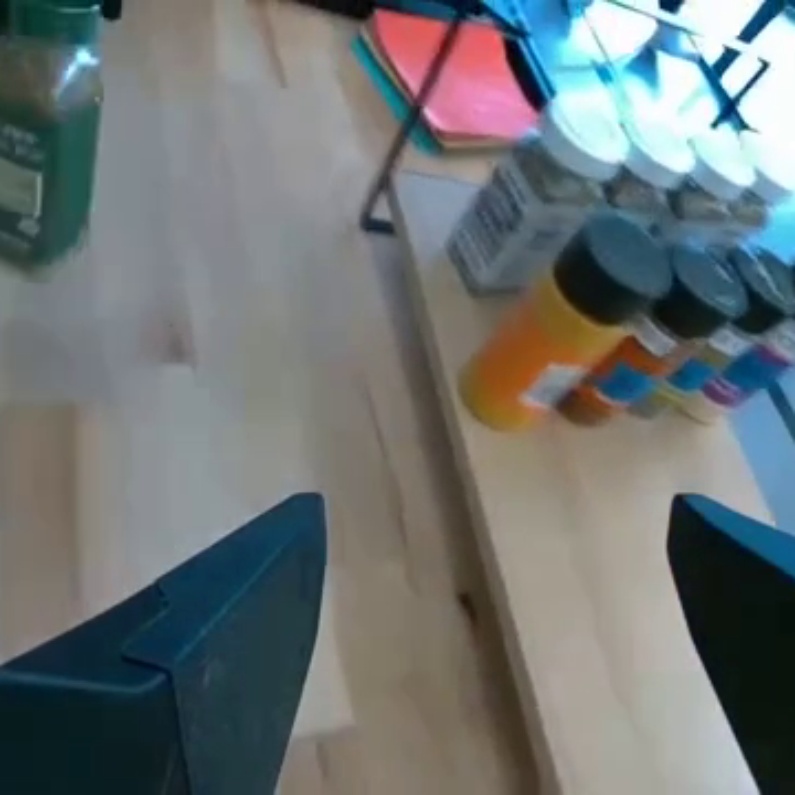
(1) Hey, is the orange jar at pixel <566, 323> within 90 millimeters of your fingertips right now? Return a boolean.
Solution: false
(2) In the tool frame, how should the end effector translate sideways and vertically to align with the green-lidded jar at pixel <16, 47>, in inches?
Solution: In the tool frame, pointing the fingers straight at the green-lidded jar at pixel <16, 47> calls for a shift of 5.6 inches left and 3.2 inches up.
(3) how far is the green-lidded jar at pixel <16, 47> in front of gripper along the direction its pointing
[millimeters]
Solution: Measured along the approach axis, the fingertips are short of the green-lidded jar at pixel <16, 47> by 154 millimeters.
